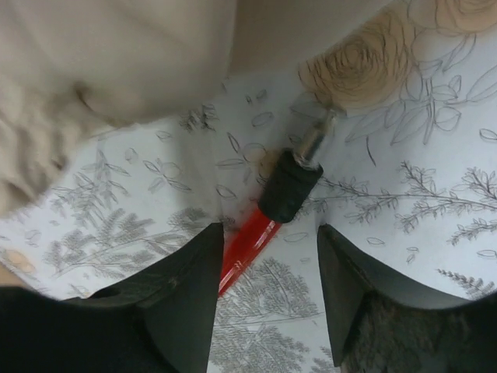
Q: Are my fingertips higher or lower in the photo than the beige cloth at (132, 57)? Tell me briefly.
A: The fingertips are lower in the photo.
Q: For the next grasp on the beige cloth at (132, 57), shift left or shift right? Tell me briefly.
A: Left, that's it.
